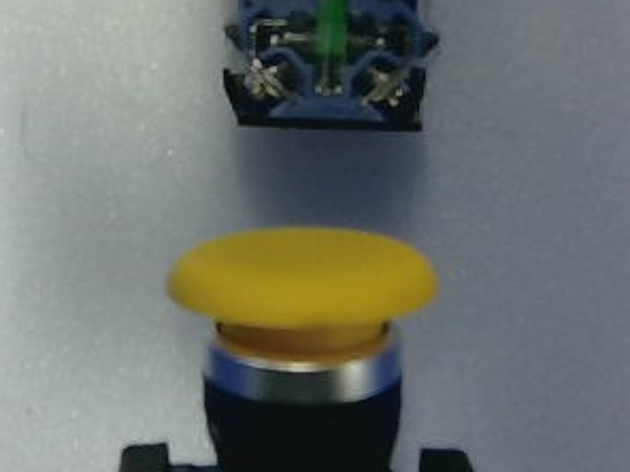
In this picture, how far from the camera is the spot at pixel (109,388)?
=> 20.8 cm
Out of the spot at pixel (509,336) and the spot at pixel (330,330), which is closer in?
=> the spot at pixel (330,330)
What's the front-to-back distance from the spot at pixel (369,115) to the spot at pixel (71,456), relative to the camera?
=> 3.6 cm
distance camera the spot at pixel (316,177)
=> 20.4 cm
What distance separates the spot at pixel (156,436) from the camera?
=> 21.0 cm
